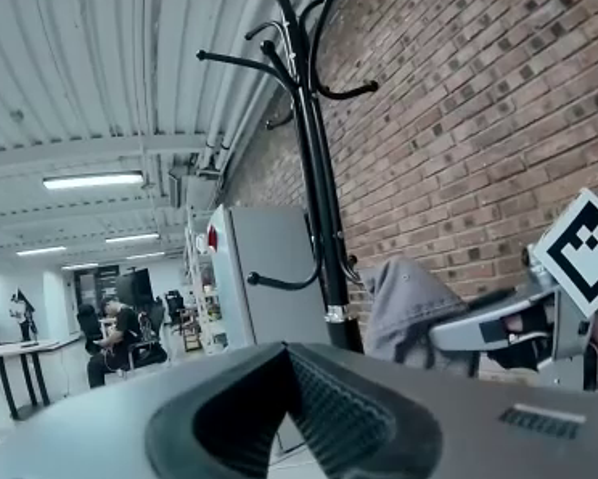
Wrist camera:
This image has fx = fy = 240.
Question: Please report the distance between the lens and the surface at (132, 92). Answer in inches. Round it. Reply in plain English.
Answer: The distance from the camera to the surface at (132, 92) is 71in.

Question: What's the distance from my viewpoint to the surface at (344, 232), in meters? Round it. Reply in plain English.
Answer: In this image, the depth of the surface at (344, 232) is roughly 1.37m.

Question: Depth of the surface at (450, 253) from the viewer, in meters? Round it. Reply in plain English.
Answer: The camera sees the surface at (450, 253) at a depth of 0.84m.

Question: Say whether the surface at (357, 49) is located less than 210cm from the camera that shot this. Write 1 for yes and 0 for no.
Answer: 1

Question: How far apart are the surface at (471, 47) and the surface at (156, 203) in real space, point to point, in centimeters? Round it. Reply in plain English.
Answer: Taking depth into account, the surface at (471, 47) and the surface at (156, 203) are 403cm apart.

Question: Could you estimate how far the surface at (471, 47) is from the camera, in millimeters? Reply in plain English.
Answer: The surface at (471, 47) lies at roughly 610mm from the camera.

